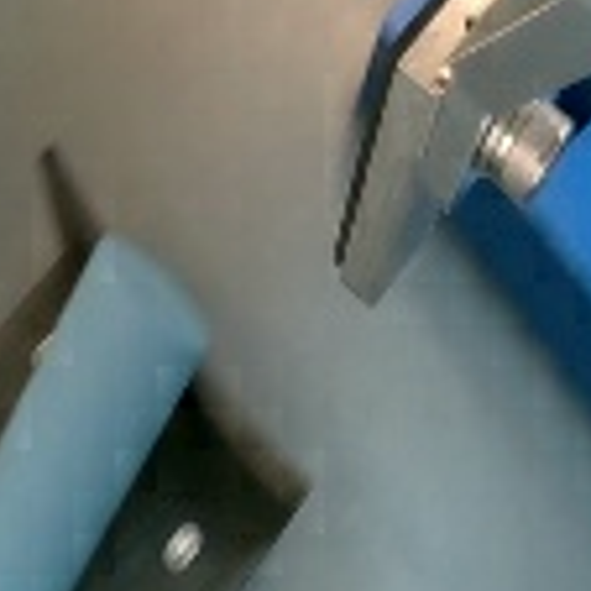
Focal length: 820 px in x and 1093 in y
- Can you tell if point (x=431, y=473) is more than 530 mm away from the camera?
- no
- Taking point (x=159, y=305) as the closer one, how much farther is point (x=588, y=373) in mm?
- 85 mm
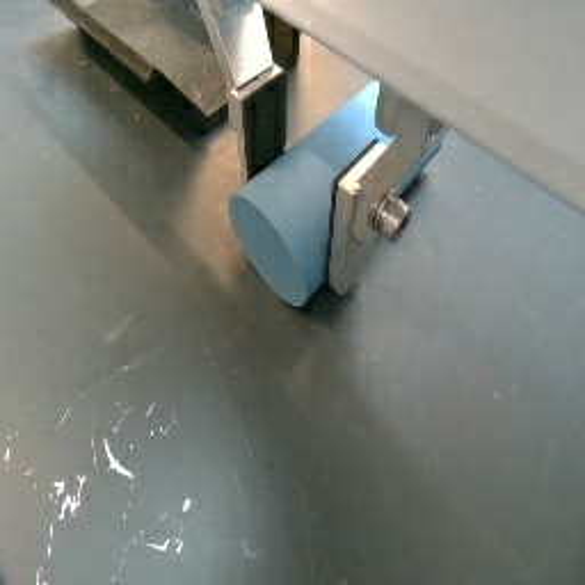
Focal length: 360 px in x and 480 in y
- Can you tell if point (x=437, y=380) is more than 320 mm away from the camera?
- no
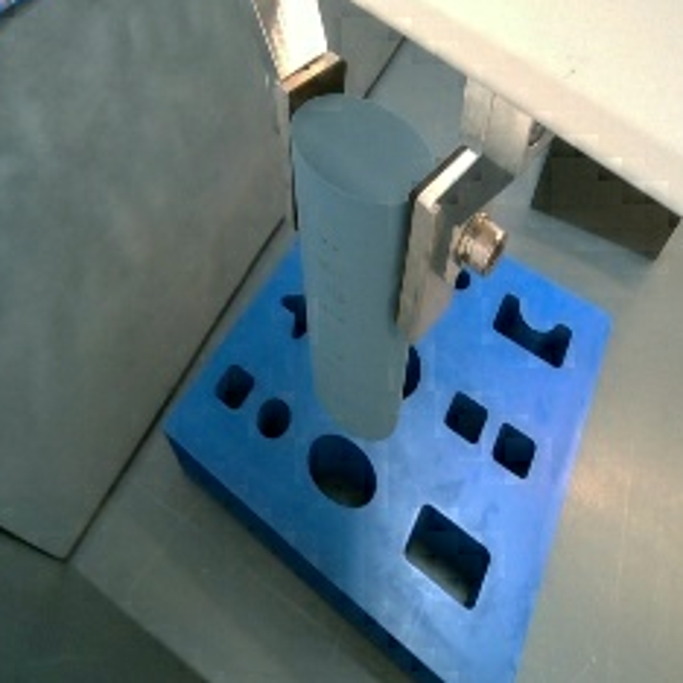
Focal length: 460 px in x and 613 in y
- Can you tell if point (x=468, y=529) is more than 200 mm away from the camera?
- yes
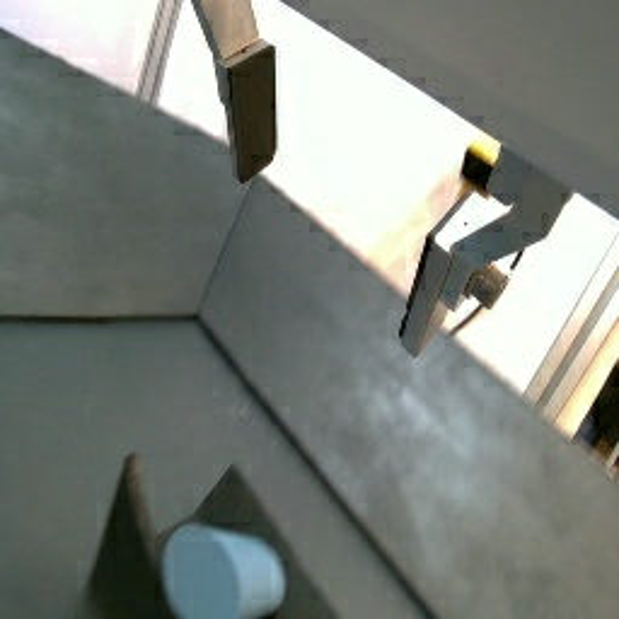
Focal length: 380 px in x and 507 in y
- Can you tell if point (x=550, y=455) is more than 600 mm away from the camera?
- no
